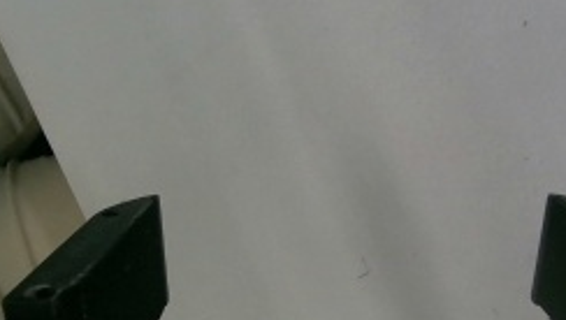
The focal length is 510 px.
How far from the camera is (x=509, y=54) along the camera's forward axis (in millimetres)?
195

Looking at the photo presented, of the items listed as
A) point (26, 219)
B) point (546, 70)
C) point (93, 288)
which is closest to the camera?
point (93, 288)

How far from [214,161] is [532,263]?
136mm

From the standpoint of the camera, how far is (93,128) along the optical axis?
8.89 inches

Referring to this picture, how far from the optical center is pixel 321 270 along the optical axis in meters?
0.207

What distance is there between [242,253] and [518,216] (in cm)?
11.3

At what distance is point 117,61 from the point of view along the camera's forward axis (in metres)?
0.226

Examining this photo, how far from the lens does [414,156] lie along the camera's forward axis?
0.201 meters

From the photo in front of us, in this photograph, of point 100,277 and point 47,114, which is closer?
point 100,277

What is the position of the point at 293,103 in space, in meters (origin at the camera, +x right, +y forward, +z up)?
(0.005, 0.211, 0.023)

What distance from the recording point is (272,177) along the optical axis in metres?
0.212

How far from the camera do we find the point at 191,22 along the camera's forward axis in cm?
22.0

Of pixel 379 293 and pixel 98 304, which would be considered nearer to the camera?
pixel 98 304

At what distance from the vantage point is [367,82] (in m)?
0.205

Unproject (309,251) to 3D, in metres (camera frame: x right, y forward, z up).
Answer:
(0.011, 0.208, -0.038)

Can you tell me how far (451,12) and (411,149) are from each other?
0.182 feet

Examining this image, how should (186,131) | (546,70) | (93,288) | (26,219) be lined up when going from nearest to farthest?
(93,288)
(546,70)
(186,131)
(26,219)

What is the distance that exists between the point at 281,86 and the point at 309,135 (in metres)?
0.023

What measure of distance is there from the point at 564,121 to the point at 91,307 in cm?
18.4

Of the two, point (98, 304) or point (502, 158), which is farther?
point (502, 158)

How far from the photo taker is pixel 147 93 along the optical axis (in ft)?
0.731

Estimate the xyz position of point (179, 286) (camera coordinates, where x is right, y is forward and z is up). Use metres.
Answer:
(-0.045, 0.218, -0.055)

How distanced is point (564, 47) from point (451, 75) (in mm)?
43
